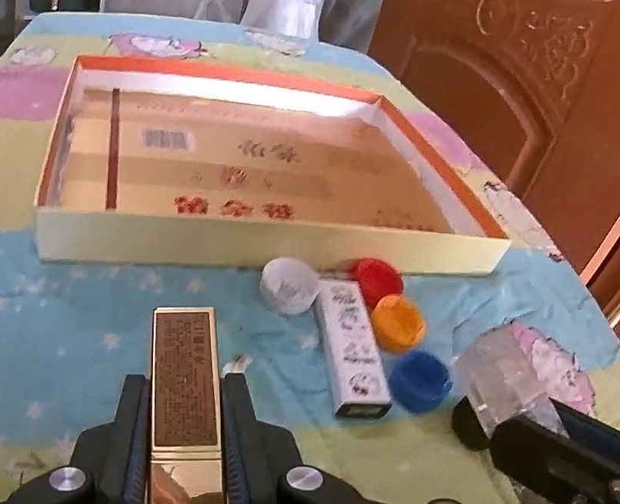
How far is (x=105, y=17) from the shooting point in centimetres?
57.2

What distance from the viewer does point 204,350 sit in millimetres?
116

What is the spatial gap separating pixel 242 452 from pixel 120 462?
24 millimetres

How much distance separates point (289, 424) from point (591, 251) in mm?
631

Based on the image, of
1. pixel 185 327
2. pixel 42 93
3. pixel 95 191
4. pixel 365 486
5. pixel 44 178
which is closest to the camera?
pixel 185 327

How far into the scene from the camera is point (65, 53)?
16.65 inches

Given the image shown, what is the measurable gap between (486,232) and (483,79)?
623 millimetres

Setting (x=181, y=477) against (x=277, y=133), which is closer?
(x=181, y=477)

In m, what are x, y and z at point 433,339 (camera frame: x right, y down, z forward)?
(0.071, 0.048, 0.258)

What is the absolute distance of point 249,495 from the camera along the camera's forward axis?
0.075 m

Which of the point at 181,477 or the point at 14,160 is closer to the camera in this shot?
the point at 181,477

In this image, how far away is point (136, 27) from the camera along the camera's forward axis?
55.3 centimetres

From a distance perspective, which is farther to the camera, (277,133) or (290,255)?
(277,133)

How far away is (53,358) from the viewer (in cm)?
16.8

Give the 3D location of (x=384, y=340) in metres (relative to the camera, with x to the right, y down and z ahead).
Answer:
(0.039, 0.044, 0.237)

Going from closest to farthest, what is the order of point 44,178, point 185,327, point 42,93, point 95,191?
1. point 185,327
2. point 44,178
3. point 95,191
4. point 42,93

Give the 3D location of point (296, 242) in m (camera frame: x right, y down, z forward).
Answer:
(-0.007, -0.005, 0.249)

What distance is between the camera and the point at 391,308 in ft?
0.812

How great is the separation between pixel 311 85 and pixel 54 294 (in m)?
0.323

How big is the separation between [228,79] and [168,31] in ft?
0.783

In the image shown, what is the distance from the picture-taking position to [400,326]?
243 mm

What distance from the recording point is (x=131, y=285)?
0.700 ft

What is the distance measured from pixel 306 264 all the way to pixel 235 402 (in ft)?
0.527
